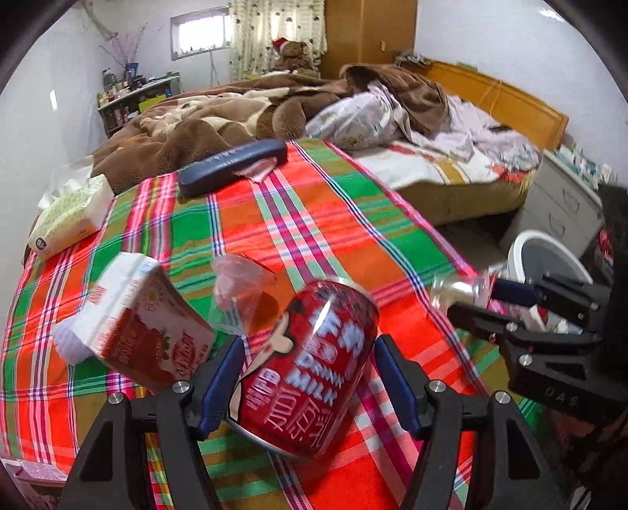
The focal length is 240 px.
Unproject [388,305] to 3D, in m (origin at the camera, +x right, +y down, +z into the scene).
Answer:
(0.054, 0.021, 0.163)

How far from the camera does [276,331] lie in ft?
0.354

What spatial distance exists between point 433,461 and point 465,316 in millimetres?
108

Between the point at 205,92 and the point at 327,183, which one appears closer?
the point at 327,183

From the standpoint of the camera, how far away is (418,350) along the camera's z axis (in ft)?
0.466

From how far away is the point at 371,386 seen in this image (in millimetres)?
129

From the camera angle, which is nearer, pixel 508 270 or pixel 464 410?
pixel 464 410

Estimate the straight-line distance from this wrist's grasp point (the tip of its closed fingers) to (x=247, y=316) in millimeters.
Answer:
46

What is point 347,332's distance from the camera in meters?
0.104

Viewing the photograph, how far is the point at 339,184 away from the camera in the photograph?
26.2 centimetres

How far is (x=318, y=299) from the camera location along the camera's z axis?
114 millimetres

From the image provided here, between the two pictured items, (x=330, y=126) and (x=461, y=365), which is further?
(x=330, y=126)

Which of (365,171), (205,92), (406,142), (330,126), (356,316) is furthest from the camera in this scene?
(205,92)

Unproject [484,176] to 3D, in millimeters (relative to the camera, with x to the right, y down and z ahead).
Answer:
(585, -334, 610)

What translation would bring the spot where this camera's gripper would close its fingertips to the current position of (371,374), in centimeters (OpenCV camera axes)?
(3.6, 2.5, 0.3)

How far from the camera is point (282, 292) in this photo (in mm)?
169

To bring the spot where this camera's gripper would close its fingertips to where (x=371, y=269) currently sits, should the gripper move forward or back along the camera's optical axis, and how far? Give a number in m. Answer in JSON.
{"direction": "forward", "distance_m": 0.053}

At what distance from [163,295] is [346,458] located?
125 mm

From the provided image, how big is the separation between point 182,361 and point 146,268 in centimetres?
5.5

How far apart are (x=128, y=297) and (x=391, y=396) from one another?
0.115 m

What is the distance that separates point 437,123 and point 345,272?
35.37 inches

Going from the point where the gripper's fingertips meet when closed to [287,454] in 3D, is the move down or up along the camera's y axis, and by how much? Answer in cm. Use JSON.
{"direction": "down", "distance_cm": 3.5}

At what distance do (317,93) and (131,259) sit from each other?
69.2cm

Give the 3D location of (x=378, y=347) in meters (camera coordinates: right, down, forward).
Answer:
(0.032, 0.035, 0.109)

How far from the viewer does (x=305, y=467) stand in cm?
9.8

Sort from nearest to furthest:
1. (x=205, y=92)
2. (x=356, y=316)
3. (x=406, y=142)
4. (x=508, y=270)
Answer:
(x=356, y=316) < (x=508, y=270) < (x=406, y=142) < (x=205, y=92)

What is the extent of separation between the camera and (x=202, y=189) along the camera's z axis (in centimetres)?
24.2
